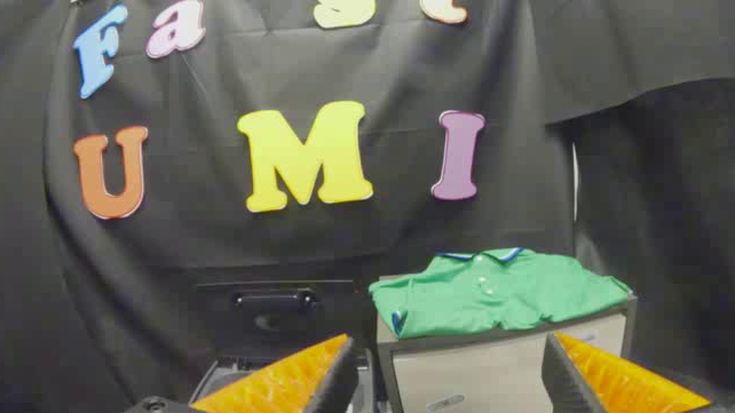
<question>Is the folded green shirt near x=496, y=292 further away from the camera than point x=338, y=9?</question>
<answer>No.</answer>
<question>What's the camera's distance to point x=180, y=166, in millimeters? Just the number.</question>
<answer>1018</answer>
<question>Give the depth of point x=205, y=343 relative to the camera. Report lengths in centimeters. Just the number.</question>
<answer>103</answer>
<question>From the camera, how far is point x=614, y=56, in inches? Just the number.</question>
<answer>30</answer>
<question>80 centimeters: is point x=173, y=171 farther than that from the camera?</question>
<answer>Yes.</answer>
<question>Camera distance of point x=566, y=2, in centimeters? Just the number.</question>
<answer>90</answer>
